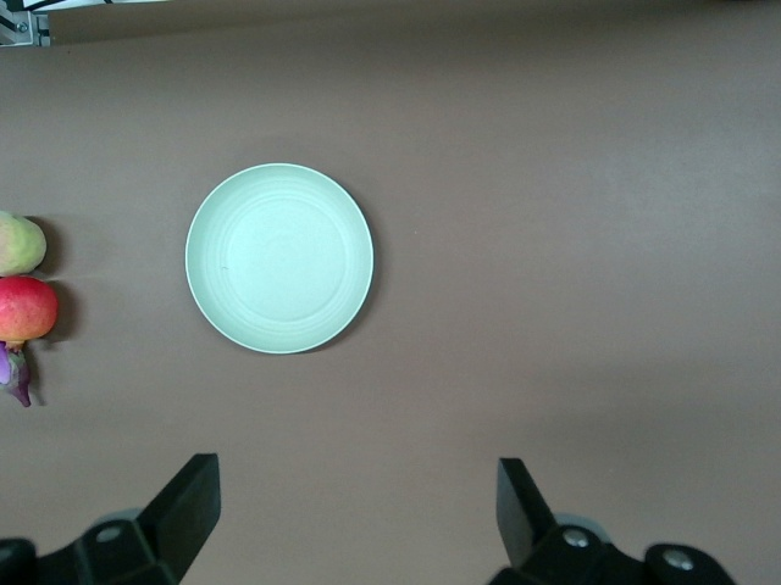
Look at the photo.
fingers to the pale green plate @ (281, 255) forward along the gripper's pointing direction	0.43m
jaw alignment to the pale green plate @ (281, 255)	0.12m to the left, 0.06m up
